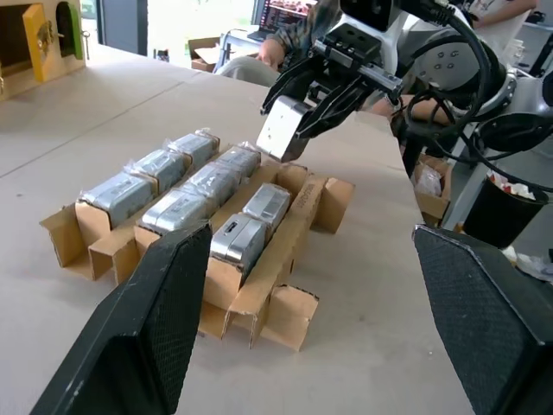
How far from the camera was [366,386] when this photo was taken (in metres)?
0.190

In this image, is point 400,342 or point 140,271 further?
point 400,342

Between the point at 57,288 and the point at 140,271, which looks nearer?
the point at 140,271

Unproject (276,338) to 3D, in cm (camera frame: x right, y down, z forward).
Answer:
(0.0, 7.8, 20.4)

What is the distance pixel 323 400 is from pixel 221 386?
2.12 inches

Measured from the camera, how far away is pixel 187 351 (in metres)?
0.078

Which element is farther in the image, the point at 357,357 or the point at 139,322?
the point at 357,357

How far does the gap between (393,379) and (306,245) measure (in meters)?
0.122

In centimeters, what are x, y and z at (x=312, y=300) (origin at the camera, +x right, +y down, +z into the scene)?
(2.0, 5.1, 19.0)

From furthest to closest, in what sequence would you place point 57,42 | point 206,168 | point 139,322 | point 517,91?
point 57,42 → point 517,91 → point 206,168 → point 139,322

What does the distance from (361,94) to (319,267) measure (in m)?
0.139

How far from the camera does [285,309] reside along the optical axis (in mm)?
195

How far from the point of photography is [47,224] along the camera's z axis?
203 mm

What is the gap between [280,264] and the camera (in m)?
0.212

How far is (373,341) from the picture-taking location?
217 mm

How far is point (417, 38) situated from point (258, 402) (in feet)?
1.037

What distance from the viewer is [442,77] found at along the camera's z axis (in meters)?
0.338

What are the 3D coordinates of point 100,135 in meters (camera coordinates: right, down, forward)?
(-0.199, -0.084, 0.381)

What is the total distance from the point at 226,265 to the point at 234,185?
0.094 metres

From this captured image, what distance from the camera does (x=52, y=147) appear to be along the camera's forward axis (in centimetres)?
33.9

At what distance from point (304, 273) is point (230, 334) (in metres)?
0.079

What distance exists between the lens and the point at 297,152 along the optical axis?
0.926 ft

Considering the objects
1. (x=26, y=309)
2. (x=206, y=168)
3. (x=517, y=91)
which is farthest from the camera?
(x=517, y=91)
